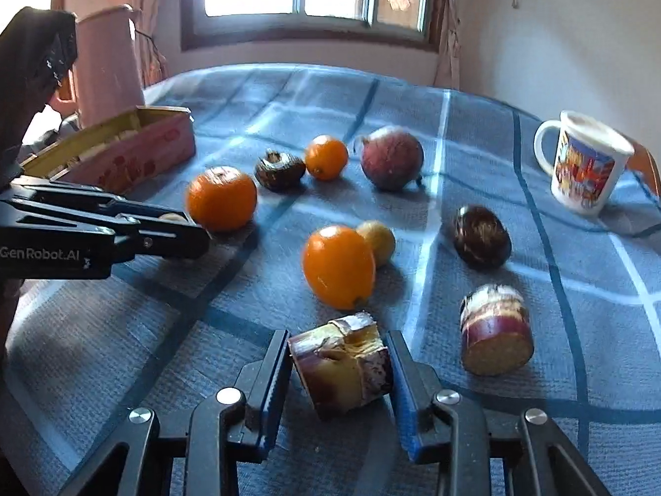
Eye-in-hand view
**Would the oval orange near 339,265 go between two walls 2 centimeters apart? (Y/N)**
N.

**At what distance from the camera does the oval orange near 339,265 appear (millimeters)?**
134 millimeters.

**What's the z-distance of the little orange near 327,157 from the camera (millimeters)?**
232 millimeters.

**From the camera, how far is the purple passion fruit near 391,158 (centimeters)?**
21.4 centimeters.

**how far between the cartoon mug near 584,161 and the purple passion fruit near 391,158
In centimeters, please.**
21.6 centimeters.

